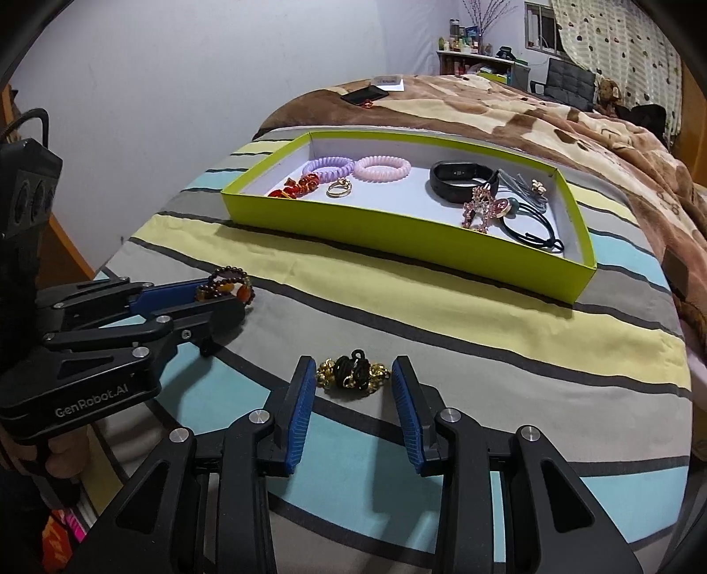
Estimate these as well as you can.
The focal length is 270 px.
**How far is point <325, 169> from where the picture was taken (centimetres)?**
~26.8 centimetres

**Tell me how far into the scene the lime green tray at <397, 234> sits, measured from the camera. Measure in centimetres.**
~15.8 centimetres

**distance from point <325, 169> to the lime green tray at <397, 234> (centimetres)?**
~15.8 centimetres

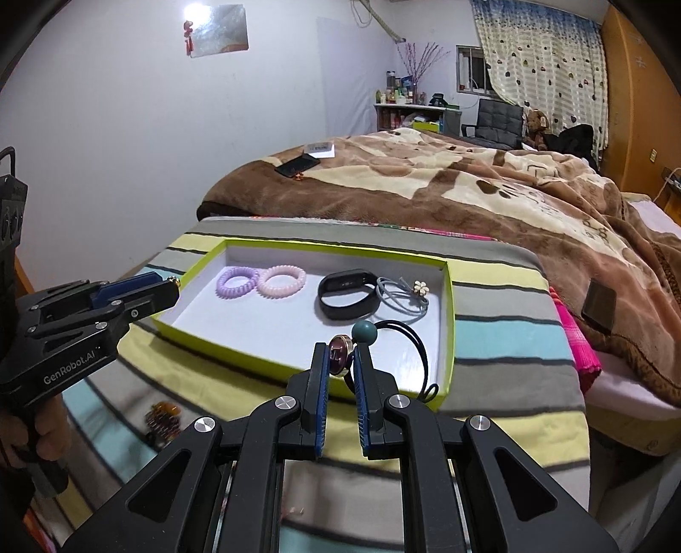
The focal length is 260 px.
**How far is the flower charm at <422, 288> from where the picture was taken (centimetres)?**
~25.0 centimetres

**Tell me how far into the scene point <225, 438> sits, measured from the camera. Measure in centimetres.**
~6.4 centimetres

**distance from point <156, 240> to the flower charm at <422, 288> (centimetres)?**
~155.2 centimetres

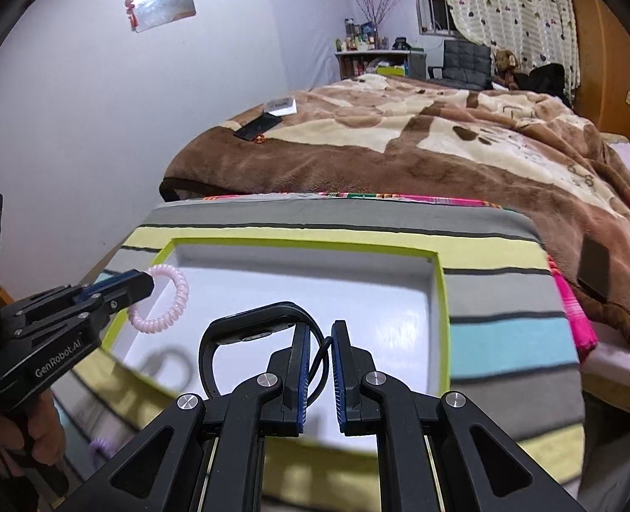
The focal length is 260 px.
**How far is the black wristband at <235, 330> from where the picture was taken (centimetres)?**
~12.0 centimetres

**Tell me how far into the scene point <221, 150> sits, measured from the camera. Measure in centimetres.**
~66.7 centimetres

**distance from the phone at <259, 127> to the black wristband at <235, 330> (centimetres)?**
~78.5 centimetres

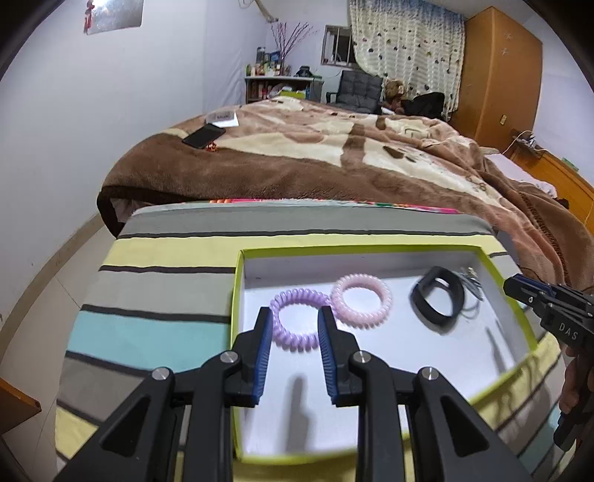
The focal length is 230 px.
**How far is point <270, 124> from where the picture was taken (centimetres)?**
~76.8 centimetres

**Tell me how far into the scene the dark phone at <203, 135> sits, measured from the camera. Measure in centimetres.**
~61.2 centimetres

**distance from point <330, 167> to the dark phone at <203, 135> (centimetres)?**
~41.6 centimetres

